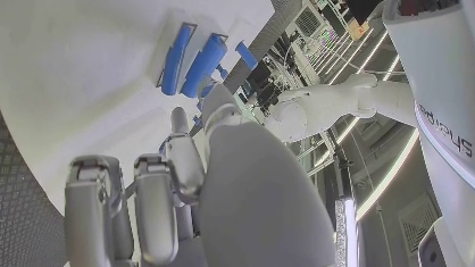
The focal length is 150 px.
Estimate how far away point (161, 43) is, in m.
0.11
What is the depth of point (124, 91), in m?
0.12
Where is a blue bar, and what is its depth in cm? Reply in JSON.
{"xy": [175, 56], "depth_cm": 11.3}
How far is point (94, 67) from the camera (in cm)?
7.5
